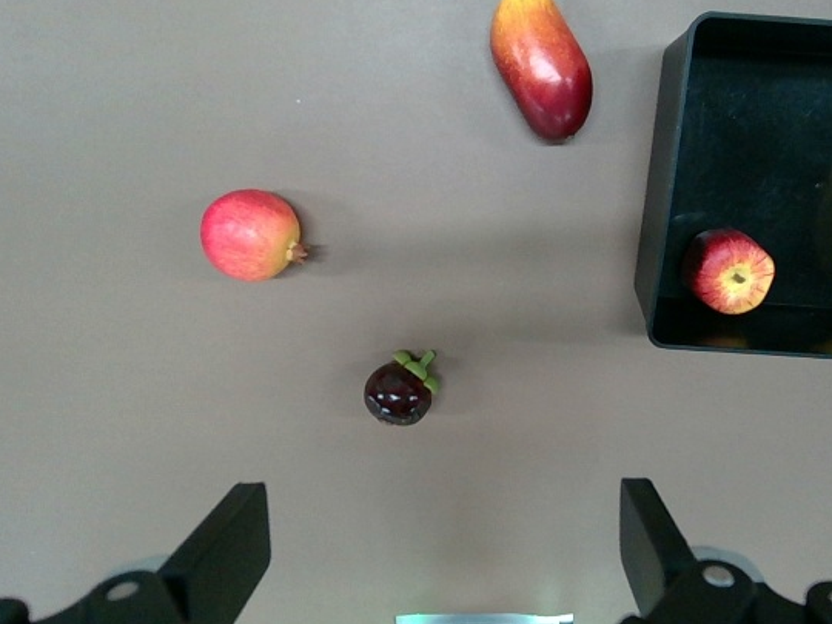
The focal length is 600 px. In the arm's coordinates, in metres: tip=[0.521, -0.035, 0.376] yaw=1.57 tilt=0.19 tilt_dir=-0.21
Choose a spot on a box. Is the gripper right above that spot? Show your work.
Box: pixel (667, 185)
Spot straight below the gripper: (490, 220)
Gap right in the picture ≈ 0.135 m
Gap up in the picture ≈ 0.040 m
Picture right, in the arm's axes = (cos(yaw), sin(yaw)) = (cos(1.57), sin(1.57)) = (0.001, 1.000)
Picture up, in the arm's axes = (-sin(yaw), cos(yaw)) = (-1.000, 0.001)
Move = gap right * picture right + gap up * picture up = 0.135 * (0.001, 1.000) + 0.040 * (-1.000, 0.001) = (-0.040, 0.135) m
Target = tip + move = (0.521, -0.035) + (-0.040, 0.135) = (0.481, 0.100) m
Distance to move = sqrt((-0.040)^2 + 0.135^2) = 0.141 m
Lined up (within 0.02 m)? 0.141 >= 0.02, so no
